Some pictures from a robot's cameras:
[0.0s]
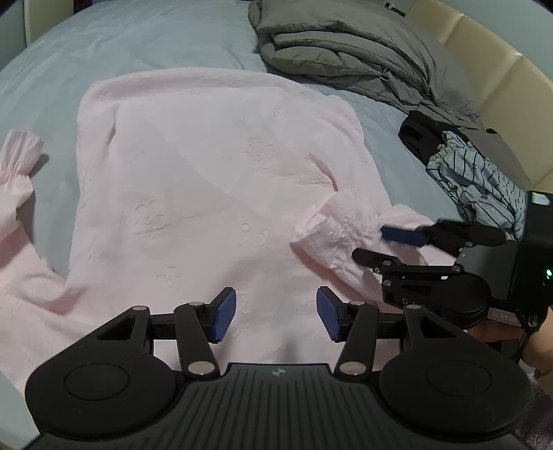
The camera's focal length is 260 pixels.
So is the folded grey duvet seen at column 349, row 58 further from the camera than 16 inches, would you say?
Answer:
Yes
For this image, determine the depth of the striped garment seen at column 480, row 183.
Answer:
16.9 inches
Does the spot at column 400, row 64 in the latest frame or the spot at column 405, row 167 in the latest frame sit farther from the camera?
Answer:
The spot at column 400, row 64 in the latest frame
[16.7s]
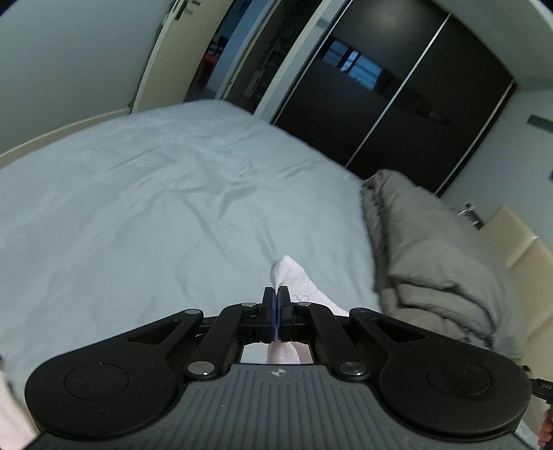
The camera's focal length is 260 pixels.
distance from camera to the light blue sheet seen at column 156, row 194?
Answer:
18.8 inches
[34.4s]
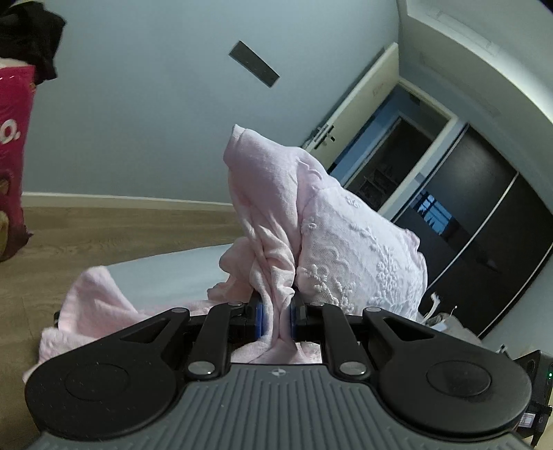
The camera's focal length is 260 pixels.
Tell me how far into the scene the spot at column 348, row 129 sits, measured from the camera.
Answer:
89.2 inches
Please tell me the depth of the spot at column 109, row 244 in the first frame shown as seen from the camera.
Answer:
8.7 inches
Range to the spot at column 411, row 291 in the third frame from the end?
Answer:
6.9 inches
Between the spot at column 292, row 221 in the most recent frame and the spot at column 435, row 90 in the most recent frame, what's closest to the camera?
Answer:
The spot at column 292, row 221 in the most recent frame
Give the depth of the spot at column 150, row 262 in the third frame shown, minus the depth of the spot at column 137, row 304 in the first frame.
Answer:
10.6 inches
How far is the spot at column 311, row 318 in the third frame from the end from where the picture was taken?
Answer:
10.0 inches
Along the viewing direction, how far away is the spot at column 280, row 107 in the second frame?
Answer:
80.8 inches
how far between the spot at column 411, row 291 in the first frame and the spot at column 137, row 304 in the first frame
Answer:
9.5 inches
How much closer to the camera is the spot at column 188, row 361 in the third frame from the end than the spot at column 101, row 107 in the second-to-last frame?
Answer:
45.3 inches
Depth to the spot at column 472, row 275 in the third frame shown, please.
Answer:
81.5 inches
